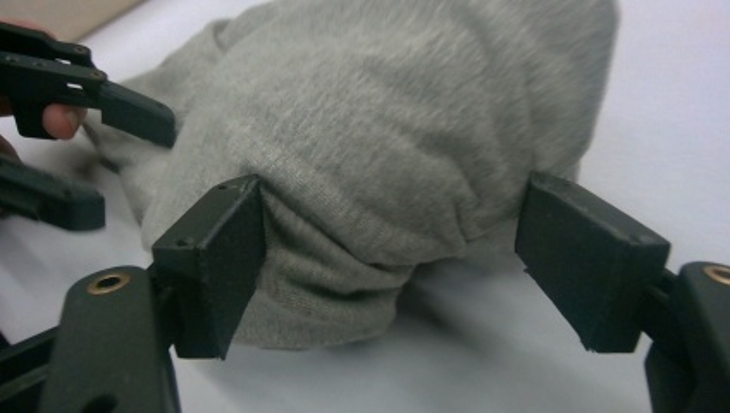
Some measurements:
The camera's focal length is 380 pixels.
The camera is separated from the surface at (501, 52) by 8.6 centimeters.
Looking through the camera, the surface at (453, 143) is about 8.8 centimeters away.
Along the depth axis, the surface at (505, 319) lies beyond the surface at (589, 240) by 6.0 centimeters.
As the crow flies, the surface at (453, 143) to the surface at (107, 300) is 7.5 centimeters.
